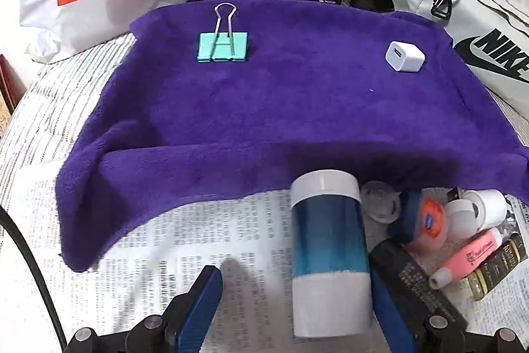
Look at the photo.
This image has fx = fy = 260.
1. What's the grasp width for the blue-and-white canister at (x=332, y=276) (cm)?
3.1
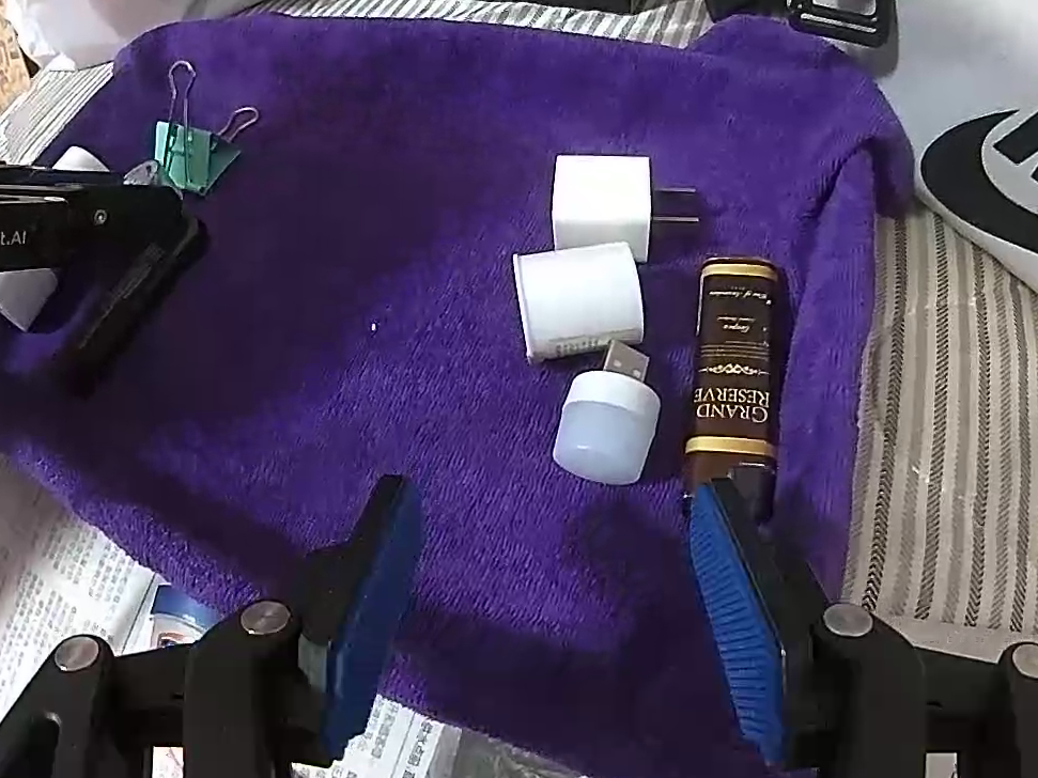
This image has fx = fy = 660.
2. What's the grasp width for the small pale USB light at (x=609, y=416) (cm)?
2.2
